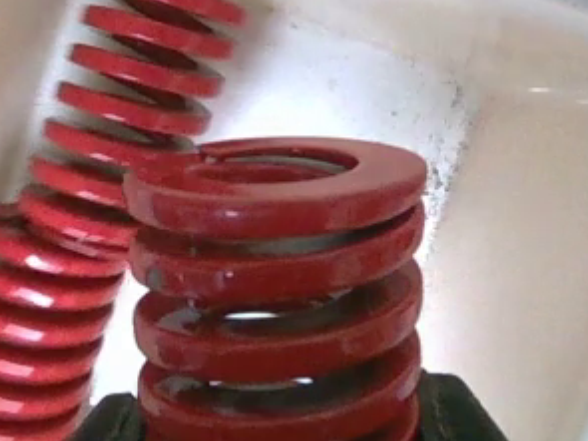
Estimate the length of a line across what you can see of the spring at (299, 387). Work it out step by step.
Physical span ≈ 2.9 cm
Edges: (138, 387), (415, 387)
Apparent span = 415 − 138 = 277 px
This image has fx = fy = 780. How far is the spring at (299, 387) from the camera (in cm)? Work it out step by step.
Depth = focal length × physical span / apparent span = 780 × 2.9 / 277 = 8.2 cm
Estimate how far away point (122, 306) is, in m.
0.17
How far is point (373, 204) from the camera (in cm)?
7.7
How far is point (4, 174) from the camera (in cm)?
15.6
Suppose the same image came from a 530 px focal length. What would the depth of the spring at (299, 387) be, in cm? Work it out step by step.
Depth = focal length × physical span / apparent span = 530 × 2.9 / 277 = 5.5 cm
